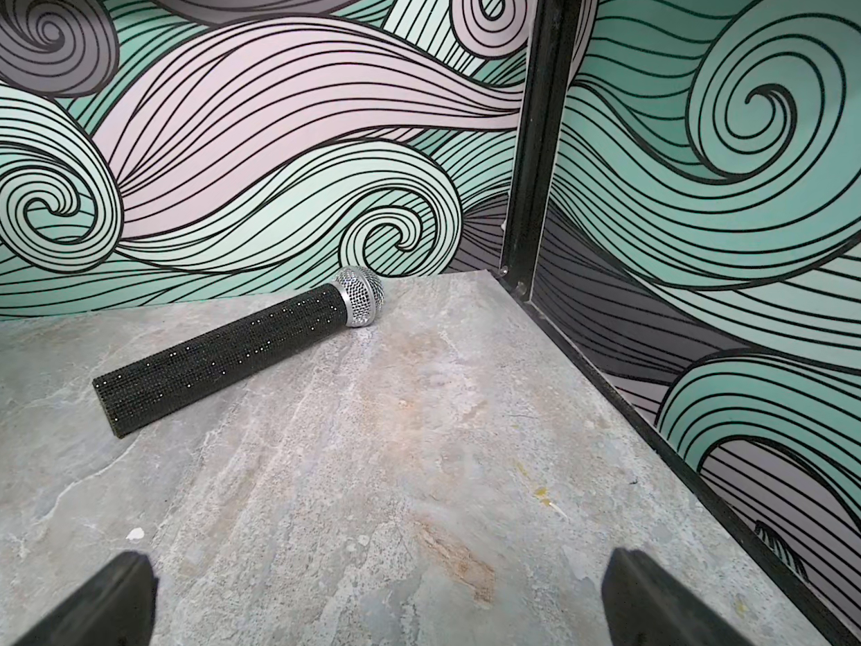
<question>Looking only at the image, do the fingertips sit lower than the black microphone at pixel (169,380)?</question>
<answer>yes</answer>
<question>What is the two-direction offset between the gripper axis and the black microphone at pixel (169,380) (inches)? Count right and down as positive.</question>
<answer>(-5.4, 3.6)</answer>
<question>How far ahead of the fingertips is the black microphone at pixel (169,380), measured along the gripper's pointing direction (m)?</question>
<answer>0.196</answer>
